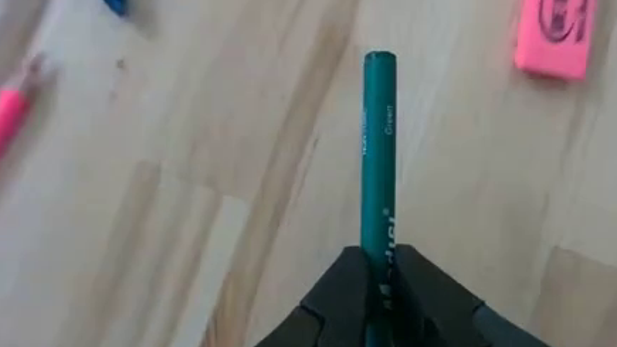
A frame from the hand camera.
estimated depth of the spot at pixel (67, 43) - 16.1 cm
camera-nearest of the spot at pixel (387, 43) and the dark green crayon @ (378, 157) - the dark green crayon @ (378, 157)
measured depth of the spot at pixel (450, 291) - 7.9 cm
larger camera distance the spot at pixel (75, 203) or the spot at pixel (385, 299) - the spot at pixel (75, 203)
